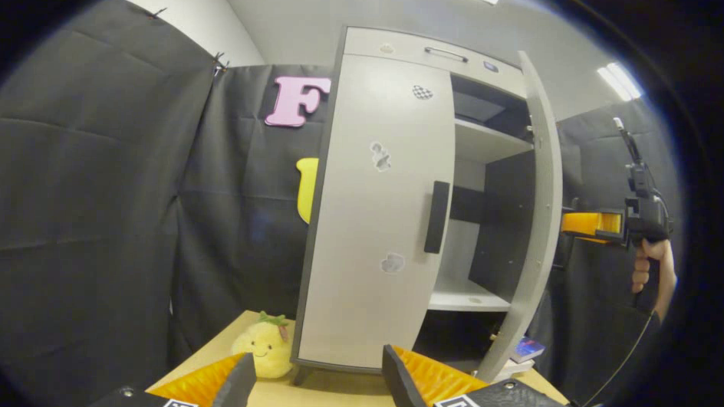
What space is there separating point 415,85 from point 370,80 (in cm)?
10.8

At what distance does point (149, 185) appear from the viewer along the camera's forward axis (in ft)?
2.466

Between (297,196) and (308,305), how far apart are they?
71.0 cm

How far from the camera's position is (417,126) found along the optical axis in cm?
51.7

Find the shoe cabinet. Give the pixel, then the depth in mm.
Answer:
(386, 205), 507 mm

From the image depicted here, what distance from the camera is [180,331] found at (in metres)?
0.932

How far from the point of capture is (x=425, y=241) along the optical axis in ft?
1.623

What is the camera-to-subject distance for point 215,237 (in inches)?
40.81

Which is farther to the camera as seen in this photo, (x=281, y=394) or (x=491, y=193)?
(x=491, y=193)

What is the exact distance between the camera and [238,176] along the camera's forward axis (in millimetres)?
1072

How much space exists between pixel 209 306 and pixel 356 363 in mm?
958

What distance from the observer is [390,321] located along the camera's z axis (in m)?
0.508

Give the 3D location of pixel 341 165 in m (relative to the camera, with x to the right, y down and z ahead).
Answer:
(-0.040, -0.088, 0.500)

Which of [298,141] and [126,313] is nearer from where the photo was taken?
[126,313]

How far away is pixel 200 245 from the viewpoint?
3.357 feet

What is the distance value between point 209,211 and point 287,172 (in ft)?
1.463

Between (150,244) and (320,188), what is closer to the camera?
(320,188)

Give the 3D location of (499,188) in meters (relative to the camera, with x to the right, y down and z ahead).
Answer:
(0.477, -0.069, 0.751)

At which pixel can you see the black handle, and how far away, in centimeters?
[437,217], 49.4 centimeters
